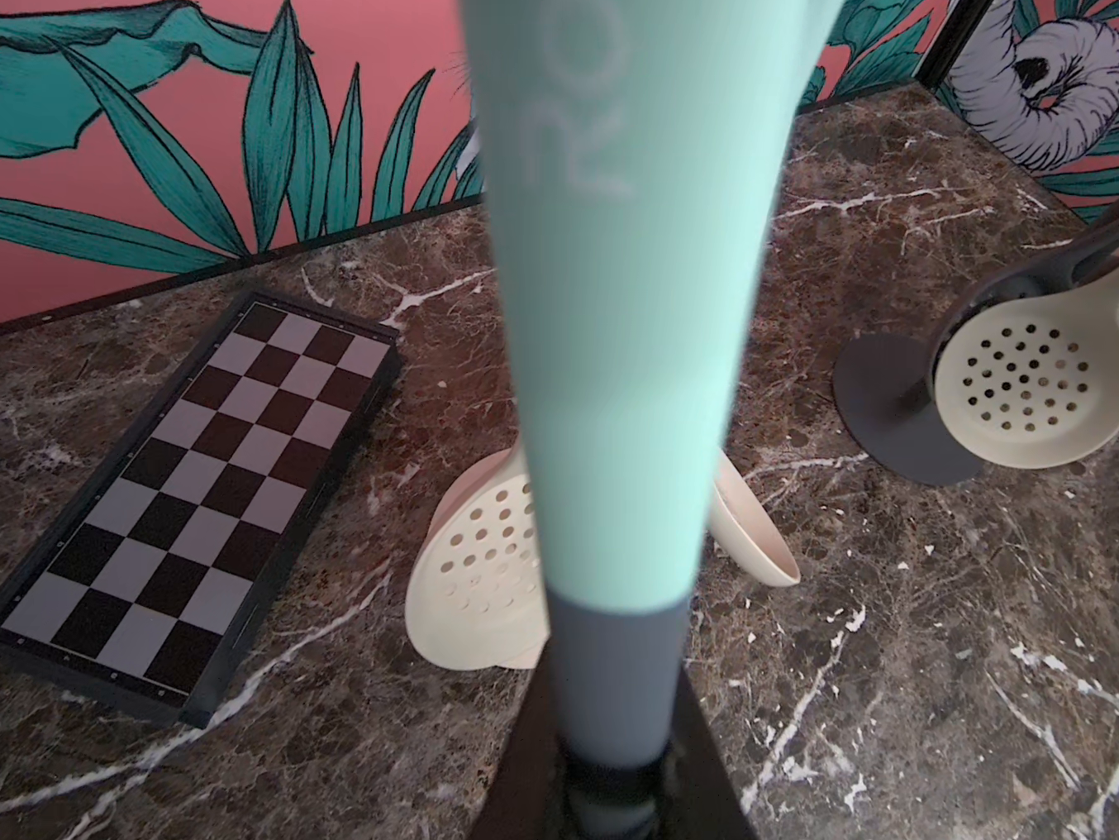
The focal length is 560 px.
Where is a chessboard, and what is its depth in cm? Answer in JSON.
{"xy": [130, 611], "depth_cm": 30.7}
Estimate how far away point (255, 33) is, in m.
0.40
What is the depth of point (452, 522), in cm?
22.9
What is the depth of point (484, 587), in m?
0.25
